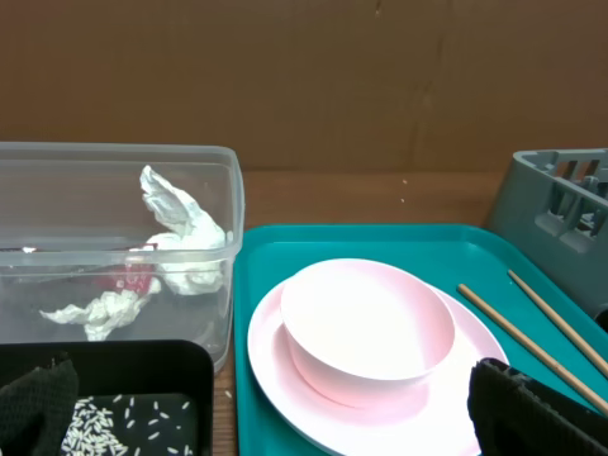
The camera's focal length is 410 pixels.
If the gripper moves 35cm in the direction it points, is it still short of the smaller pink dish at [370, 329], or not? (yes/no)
No
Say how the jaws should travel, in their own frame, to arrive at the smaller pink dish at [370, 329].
Right: 7.3cm, down: 13.5cm, forward: 17.8cm
